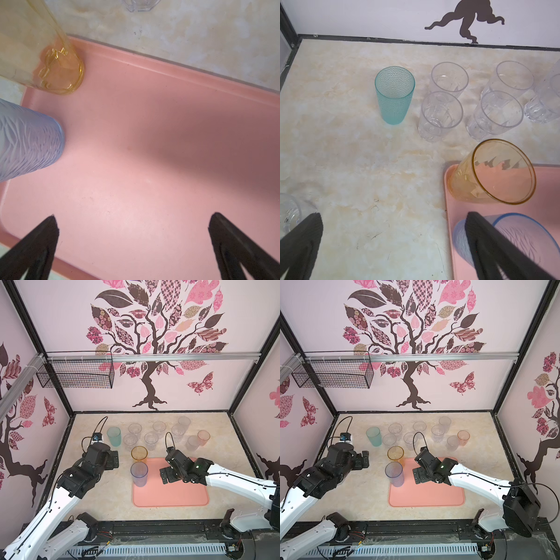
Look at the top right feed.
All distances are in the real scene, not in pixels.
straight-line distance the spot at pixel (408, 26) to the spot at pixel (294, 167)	51.9 centimetres
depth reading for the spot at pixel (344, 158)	33.4 centimetres
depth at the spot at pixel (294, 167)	30.4 centimetres
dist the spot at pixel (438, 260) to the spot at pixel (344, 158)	26.2 centimetres
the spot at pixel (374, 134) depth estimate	37.0 centimetres
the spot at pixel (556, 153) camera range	44.2 centimetres
